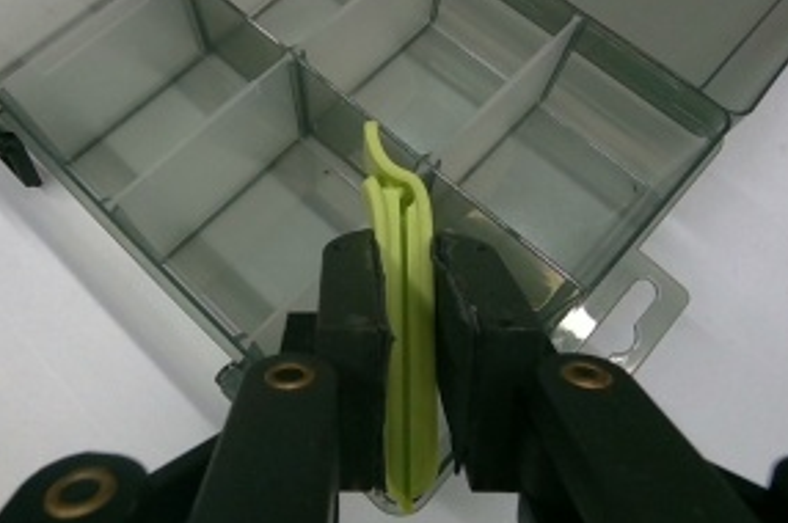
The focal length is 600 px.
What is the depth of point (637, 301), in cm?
14.6
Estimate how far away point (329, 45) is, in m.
0.17
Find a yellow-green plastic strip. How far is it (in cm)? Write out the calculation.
Location: (392, 188)
Edge pixels: (394, 164), (421, 496)
Size in the image = sqrt((421 - 394)**2 + (496 - 164)**2) = 333 px
Real size ~ 4.8 cm
Distance from the camera = focal length * real size / size in the image = 600 * 4.8 / 333 = 8.6 cm
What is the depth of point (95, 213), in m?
0.15
